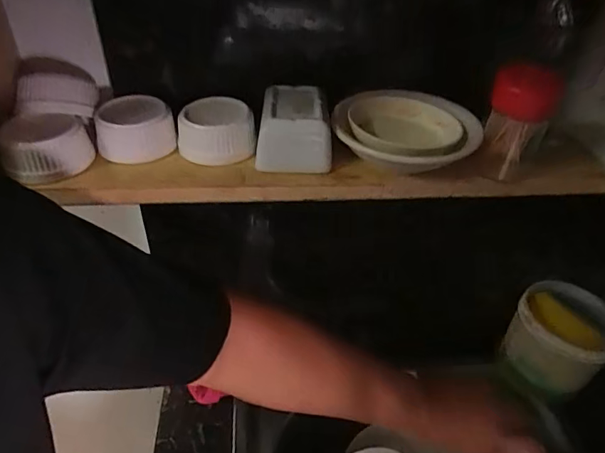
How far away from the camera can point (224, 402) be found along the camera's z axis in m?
0.583

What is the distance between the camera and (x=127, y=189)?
35.7 centimetres

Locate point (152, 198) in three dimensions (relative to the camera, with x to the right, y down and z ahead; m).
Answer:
(-0.121, -0.023, 0.361)

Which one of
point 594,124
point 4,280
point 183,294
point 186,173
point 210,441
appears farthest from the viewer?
point 210,441

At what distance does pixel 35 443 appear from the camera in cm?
27.4

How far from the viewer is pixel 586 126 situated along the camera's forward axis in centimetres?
44.5

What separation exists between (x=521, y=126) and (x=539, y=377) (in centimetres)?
37.0

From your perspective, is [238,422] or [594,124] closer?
[594,124]

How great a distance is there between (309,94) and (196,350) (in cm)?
23.2

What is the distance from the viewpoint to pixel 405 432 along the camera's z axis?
18.92 inches

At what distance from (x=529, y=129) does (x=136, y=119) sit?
0.312m

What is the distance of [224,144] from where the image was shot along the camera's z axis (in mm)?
373

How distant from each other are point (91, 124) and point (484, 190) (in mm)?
337

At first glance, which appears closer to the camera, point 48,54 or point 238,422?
point 48,54

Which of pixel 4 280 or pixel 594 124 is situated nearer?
pixel 4 280

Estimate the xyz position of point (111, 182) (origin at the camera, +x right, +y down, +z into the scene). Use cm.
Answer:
(-15.5, -3.6, 36.1)

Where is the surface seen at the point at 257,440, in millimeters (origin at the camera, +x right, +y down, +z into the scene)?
(-58, 270, 583)

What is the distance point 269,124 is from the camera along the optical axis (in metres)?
0.363

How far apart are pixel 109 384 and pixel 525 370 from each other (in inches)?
19.71

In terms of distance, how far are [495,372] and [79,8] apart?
24.87 inches

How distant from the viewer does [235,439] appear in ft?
1.855

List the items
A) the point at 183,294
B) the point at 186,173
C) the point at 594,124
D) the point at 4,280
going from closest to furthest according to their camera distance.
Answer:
the point at 4,280
the point at 183,294
the point at 186,173
the point at 594,124

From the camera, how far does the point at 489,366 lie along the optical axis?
629mm
